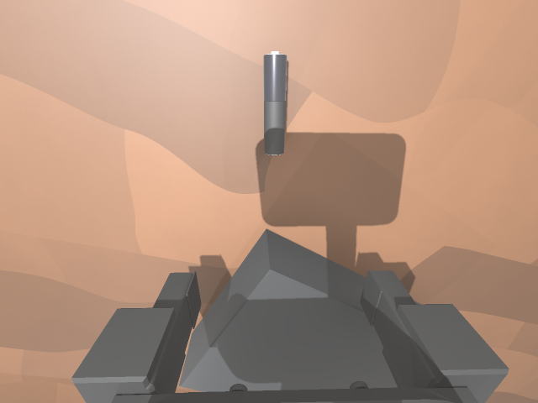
Gripper-frame vertical error to the battery near [274, 102]? Use a full sentence.
Answer: In the wrist view, the vertical jog that puts the tool tip in line with the battery near [274, 102] is 9.0 centimeters up.
Gripper-frame vertical error to the box near [286, 327]? Use a full sentence.
Answer: In the wrist view, the vertical jog that puts the tool tip in line with the box near [286, 327] is 2.8 centimeters down.
Gripper-frame vertical error to pixel [187, 38]? Use a full sentence.
Answer: In the wrist view, the vertical jog that puts the tool tip in line with pixel [187, 38] is 11.6 centimeters up.
Gripper-frame vertical error to pixel [3, 300]? Use a full sentence.
Answer: In the wrist view, the vertical jog that puts the tool tip in line with pixel [3, 300] is 3.8 centimeters down.
Gripper-frame vertical error to pixel [435, 39]? Use a full sentence.
Answer: In the wrist view, the vertical jog that puts the tool tip in line with pixel [435, 39] is 11.6 centimeters up.
How much further along its pointing direction must the tool tip go to reach the level of the battery near [274, 102]? Use a full sentence.
Answer: In the gripper's forward direction, the gap from the tips to the battery near [274, 102] measures 2.4 centimeters.
Would lining up on pixel [3, 300] mean heading right? Reply YES or NO.
Answer: NO
Measured only along the gripper's pointing direction, how far away from the fingertips is pixel [3, 300]? Use a full sentence.
Answer: In the pointing direction, the distance still to close between the jaws and pixel [3, 300] is 2.9 centimeters.
